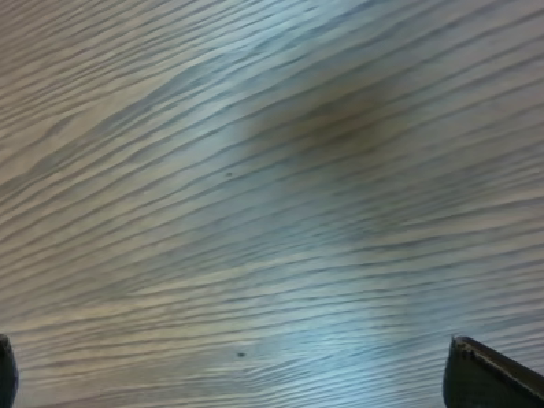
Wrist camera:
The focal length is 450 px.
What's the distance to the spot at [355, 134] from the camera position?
24.1cm from the camera.
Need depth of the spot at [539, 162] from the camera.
23.7cm.
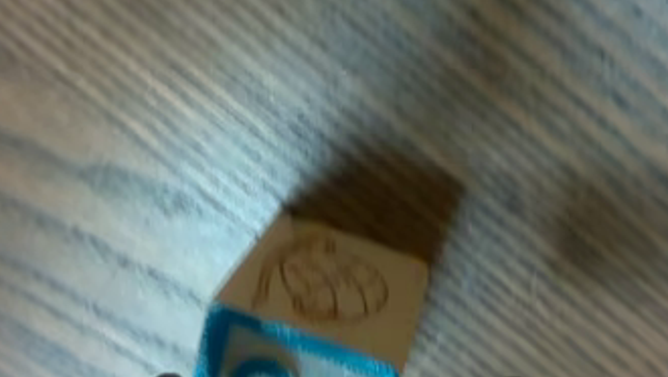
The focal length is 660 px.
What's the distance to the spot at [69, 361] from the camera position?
15.2cm from the camera.
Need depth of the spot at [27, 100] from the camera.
12.6cm.
